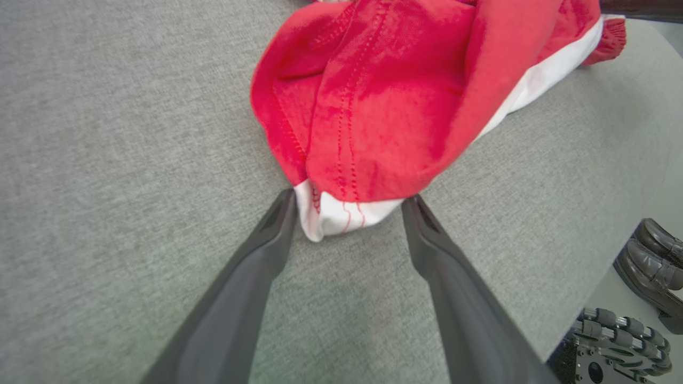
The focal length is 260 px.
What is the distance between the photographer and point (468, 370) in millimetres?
54

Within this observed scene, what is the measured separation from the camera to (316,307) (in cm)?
9.4

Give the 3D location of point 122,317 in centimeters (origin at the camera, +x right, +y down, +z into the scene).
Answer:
(-6.8, 4.1, 7.7)

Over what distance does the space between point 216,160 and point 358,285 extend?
73 mm

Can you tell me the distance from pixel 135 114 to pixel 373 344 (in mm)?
127

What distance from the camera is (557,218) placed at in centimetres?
14.6

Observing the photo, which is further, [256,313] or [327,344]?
[327,344]

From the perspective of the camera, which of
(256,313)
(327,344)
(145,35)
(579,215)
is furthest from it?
(579,215)

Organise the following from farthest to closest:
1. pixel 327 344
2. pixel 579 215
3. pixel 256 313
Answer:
pixel 579 215, pixel 327 344, pixel 256 313

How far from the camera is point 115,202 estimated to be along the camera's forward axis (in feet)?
0.284

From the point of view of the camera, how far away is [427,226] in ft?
0.287

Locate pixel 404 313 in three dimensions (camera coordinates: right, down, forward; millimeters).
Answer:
(25, 52, 103)

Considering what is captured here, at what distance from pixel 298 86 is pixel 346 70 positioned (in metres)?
0.023

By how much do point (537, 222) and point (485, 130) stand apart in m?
0.057

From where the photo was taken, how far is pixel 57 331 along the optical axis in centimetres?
7.2

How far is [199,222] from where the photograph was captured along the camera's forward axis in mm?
92

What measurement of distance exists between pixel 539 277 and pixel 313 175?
0.128 meters

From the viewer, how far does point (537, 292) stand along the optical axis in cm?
12.8

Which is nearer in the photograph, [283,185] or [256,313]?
[256,313]

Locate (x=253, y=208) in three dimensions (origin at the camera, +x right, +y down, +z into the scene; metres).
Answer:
(-0.033, 0.009, 0.098)

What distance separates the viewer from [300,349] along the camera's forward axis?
8.9 cm
